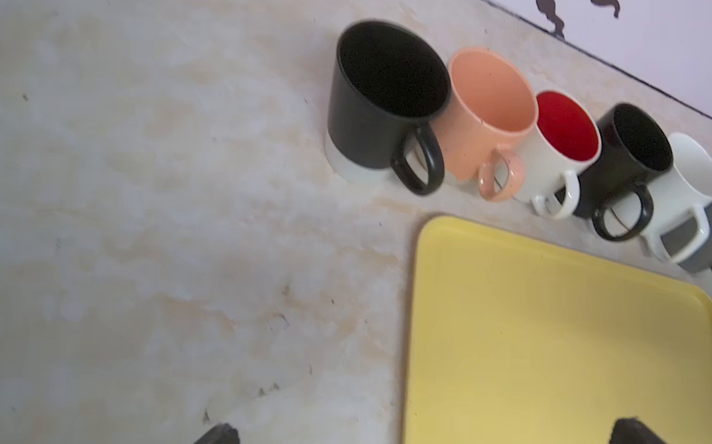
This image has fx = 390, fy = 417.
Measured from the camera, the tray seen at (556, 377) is 32.3 cm away.
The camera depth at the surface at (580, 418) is 31.3 cm.
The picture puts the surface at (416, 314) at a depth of 31.2 cm.
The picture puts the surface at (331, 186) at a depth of 35.4 cm.
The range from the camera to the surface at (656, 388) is 34.2 cm.
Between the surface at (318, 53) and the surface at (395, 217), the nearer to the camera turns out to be the surface at (395, 217).
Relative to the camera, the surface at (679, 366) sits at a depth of 36.0 cm.
